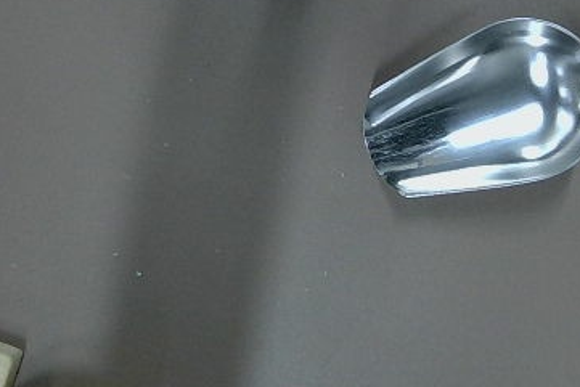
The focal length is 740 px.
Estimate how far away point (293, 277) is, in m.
0.471
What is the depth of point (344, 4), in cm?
48.4
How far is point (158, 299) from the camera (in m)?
0.469
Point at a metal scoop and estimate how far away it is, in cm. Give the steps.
Position in the image: (505, 108)
Edges: (552, 22), (575, 165)
Span in pixels = sqrt((575 - 552)^2 + (165 - 22)^2) = 145 px
Physical span ≈ 8.6 cm
Depth = focal length * physical span / span in pixels = 740 * 8.6 / 145 = 43.9 cm
